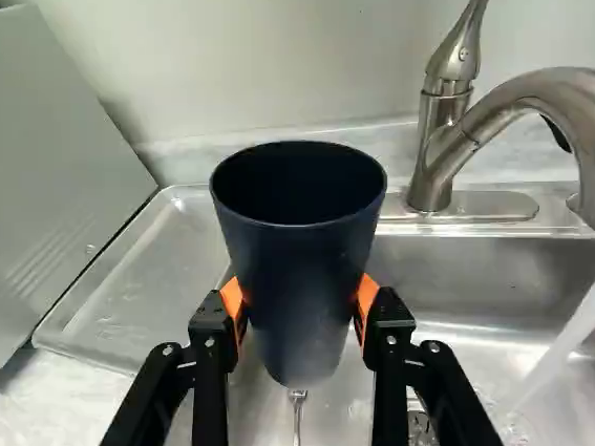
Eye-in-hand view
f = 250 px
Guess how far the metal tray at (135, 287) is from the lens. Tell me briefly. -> The depth is 14.4 inches.
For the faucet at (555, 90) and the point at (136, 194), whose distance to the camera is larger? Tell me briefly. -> The point at (136, 194), by depth.
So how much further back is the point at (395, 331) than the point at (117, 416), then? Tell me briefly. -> Just about 1.3 inches.
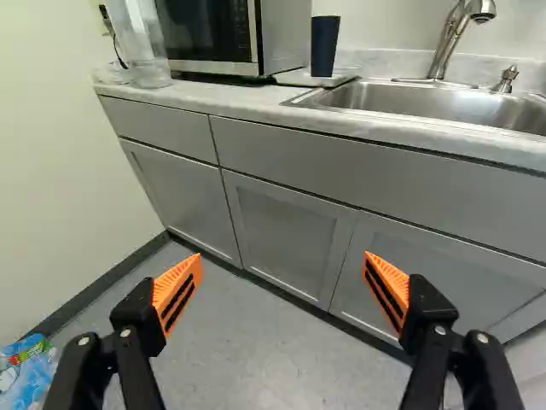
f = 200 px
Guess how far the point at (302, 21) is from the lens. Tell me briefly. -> The depth is 29.3 inches.
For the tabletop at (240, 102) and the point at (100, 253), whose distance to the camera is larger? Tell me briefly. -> The point at (100, 253), by depth.
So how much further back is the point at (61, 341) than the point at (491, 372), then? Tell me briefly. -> Just about 31.3 inches.
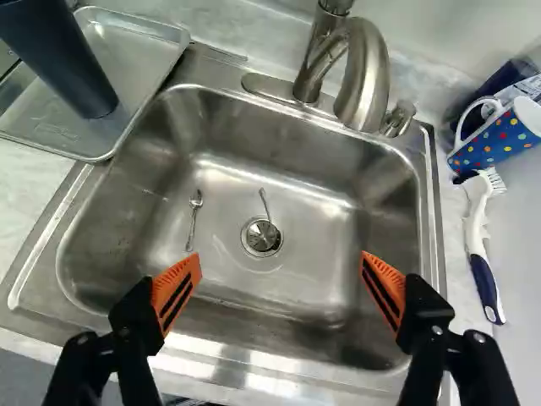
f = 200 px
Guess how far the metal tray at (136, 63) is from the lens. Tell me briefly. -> The depth is 15.2 inches.
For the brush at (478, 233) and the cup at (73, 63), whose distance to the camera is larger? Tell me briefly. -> The brush, by depth.
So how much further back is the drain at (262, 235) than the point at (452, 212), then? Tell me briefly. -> Just about 5.7 inches.
